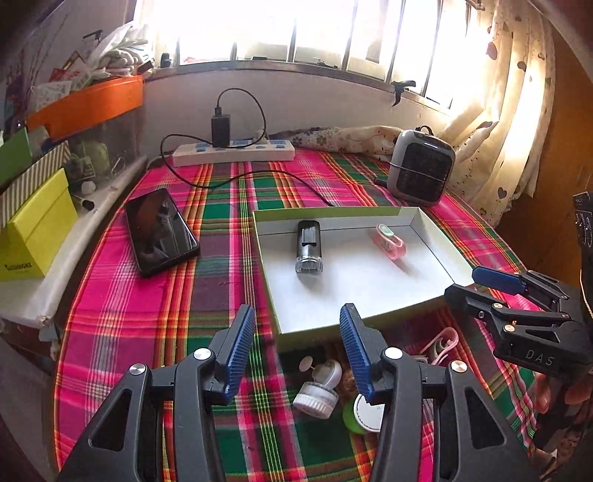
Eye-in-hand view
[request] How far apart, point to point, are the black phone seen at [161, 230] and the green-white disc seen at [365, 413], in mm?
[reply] Somewhere around 275 mm.
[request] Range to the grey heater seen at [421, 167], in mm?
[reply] Maybe 339 mm.
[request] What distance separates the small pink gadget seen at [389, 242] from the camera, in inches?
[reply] Its depth is about 10.1 in.
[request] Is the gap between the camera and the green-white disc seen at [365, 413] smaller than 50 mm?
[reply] no
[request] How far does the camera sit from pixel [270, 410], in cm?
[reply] About 13.6 cm.
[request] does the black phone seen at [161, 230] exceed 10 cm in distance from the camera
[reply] yes
